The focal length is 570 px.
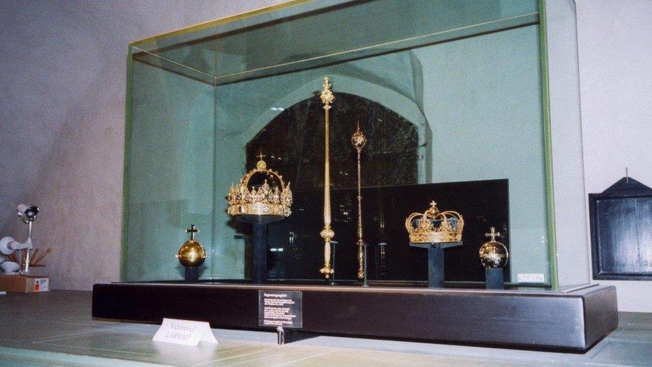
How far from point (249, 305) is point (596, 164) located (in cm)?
289

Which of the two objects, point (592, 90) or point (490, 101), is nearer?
point (490, 101)

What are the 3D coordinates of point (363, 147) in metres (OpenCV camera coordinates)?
(0.26, -0.25, 3.86)

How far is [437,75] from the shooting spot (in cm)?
336

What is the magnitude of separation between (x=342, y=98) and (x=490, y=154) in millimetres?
1154

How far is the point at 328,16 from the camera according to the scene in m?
3.22

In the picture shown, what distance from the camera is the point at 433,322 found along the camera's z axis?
2.30 meters

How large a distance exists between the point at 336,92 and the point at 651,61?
228cm

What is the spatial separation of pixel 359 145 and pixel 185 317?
1.64 meters

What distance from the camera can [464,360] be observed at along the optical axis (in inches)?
88.1

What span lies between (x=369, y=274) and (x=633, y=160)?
2.15 meters

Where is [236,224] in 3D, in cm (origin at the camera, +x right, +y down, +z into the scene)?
(-62, 28, 393)

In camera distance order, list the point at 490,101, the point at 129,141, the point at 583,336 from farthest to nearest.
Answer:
the point at 129,141
the point at 490,101
the point at 583,336

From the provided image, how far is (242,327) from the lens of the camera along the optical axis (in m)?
2.79

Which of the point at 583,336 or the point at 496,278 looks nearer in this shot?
the point at 583,336

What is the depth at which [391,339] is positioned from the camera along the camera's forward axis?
8.44ft

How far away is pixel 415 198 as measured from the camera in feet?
11.6

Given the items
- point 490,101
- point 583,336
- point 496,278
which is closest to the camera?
point 583,336

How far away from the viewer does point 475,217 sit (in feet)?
10.9

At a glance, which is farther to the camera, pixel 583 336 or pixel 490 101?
pixel 490 101

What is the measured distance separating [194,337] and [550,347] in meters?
1.57

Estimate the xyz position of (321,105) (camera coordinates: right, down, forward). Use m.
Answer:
(-0.03, -0.54, 3.90)

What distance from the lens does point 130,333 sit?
10.3ft
